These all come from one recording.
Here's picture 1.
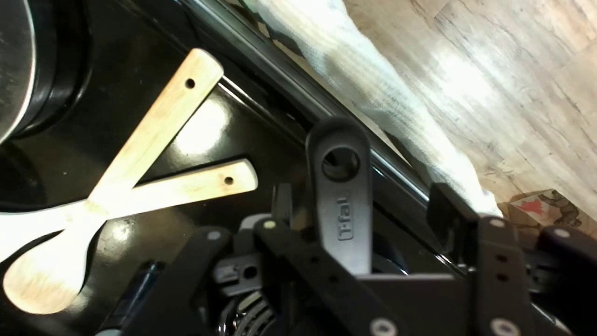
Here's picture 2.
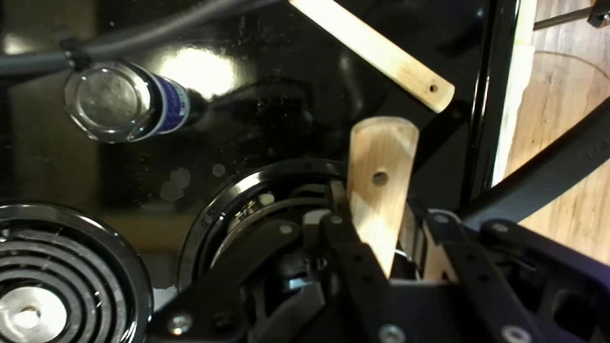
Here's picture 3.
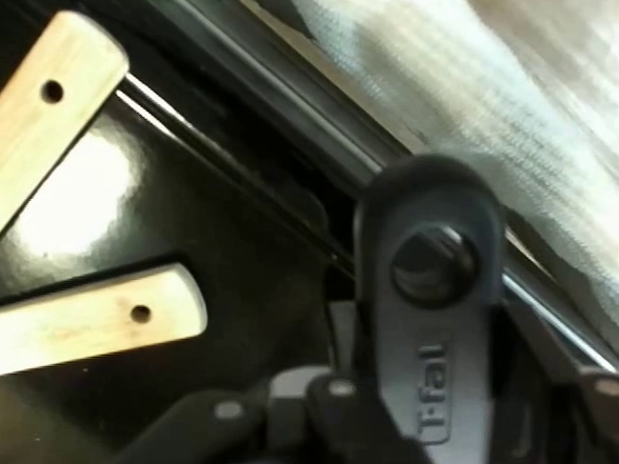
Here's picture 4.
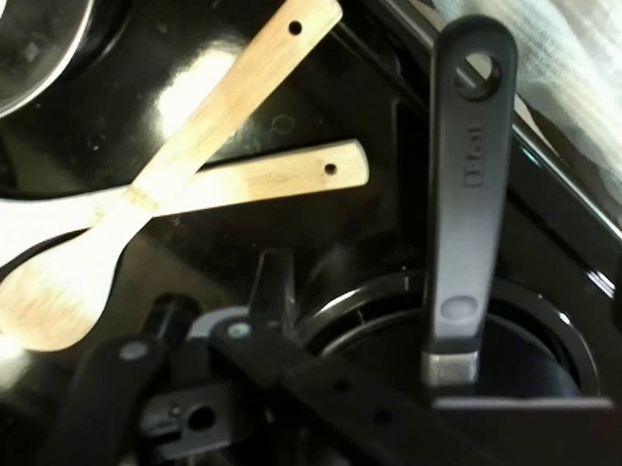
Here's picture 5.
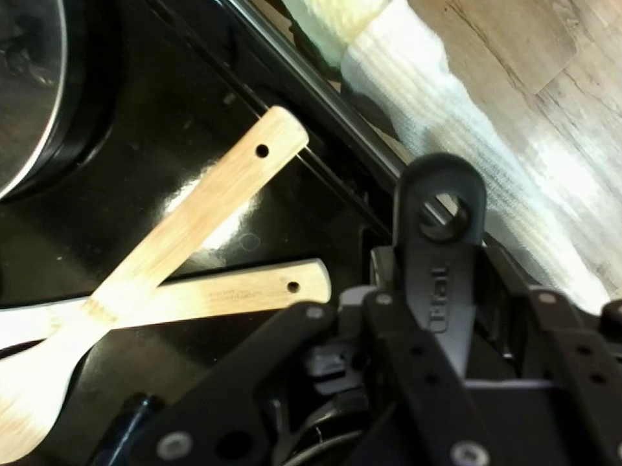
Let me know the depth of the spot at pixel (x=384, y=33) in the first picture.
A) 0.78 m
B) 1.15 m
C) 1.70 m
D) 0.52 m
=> B
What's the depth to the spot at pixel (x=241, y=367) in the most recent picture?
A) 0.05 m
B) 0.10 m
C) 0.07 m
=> B
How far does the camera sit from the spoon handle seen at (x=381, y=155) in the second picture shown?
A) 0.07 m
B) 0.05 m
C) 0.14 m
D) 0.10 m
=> C
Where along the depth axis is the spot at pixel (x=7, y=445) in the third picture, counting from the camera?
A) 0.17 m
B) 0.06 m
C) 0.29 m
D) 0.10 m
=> C
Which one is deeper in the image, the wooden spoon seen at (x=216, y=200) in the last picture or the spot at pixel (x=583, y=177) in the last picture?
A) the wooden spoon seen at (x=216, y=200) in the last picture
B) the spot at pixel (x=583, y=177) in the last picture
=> B
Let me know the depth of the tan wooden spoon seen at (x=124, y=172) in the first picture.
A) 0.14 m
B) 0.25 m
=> B
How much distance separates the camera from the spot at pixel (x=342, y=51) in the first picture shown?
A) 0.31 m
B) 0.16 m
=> A
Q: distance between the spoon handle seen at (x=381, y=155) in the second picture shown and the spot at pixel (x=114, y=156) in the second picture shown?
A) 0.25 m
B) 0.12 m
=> A
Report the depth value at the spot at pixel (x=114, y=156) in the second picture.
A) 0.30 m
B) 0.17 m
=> A
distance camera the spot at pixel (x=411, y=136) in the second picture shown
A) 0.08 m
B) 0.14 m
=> B
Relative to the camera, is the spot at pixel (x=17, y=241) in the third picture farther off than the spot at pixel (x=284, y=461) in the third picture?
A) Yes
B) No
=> A
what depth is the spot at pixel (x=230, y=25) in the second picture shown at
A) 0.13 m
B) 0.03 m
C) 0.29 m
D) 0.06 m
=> C
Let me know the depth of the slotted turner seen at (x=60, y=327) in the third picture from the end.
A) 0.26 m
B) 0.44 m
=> A
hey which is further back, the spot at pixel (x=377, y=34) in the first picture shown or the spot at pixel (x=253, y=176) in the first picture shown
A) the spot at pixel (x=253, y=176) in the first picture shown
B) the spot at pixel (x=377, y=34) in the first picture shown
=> B
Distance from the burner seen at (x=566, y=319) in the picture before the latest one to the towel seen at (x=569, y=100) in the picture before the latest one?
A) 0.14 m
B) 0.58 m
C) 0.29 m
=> A
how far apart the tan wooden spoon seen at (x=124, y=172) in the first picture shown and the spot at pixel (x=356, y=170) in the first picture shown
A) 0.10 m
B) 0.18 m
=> B
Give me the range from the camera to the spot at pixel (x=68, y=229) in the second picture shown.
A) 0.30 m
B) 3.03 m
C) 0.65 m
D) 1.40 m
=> A
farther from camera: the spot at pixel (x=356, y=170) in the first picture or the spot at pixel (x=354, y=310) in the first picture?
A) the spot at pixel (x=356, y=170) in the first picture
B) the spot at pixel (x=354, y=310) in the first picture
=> A
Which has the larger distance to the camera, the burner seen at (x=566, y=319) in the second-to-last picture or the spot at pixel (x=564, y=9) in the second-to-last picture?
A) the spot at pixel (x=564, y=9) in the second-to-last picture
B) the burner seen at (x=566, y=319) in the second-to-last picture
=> A
